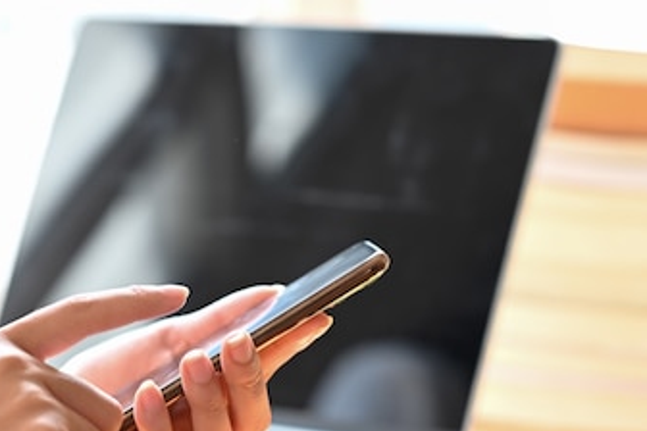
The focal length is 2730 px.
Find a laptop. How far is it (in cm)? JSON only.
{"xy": [285, 206], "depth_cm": 163.8}
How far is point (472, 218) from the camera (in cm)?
158.9
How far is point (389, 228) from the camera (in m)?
1.612
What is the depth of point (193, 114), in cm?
167.3
